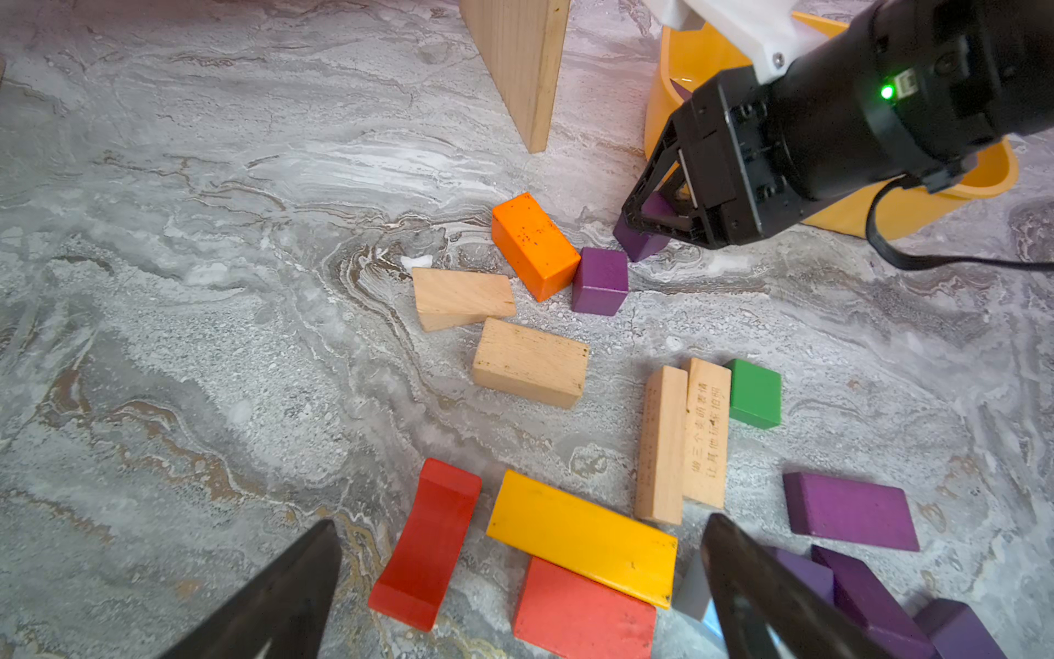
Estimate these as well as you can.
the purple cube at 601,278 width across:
3.3 cm
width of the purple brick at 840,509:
3.0 cm
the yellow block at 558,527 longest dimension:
9.0 cm
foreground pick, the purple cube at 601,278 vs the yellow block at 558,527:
the yellow block
